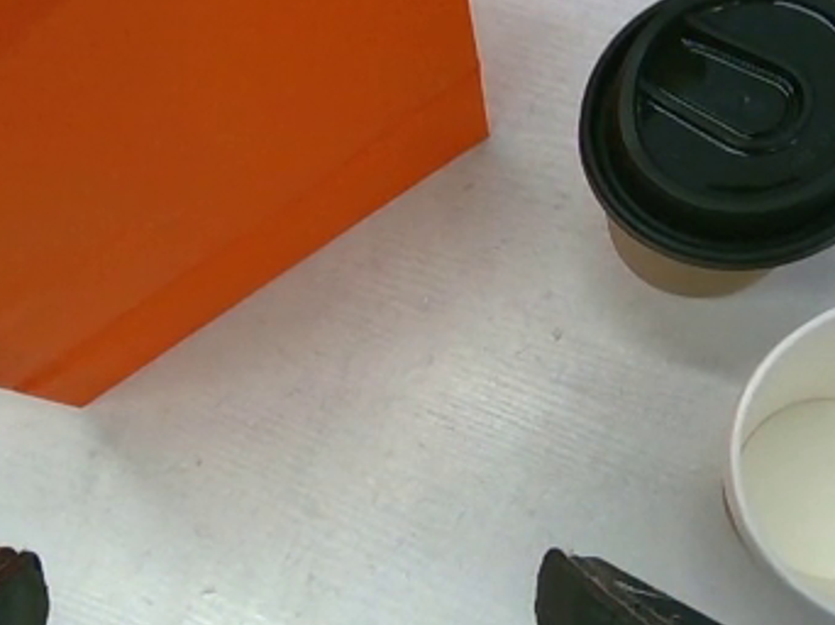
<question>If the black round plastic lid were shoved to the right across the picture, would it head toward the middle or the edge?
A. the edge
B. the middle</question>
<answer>A.</answer>
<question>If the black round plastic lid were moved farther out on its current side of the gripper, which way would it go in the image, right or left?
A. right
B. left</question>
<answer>A.</answer>
